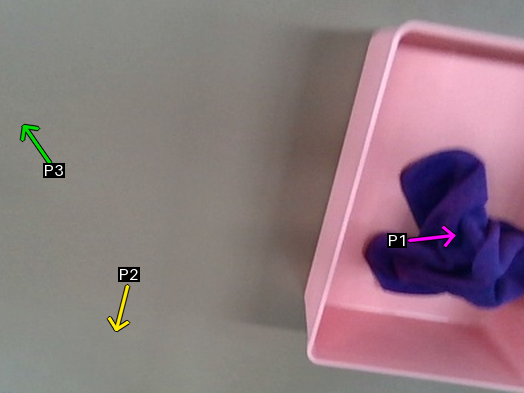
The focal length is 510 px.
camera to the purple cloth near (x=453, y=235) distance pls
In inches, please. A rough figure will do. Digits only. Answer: 20
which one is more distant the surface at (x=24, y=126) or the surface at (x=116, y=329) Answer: surface at (x=116, y=329)
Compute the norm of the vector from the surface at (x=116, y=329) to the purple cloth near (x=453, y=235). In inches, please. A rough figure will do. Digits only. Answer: 15
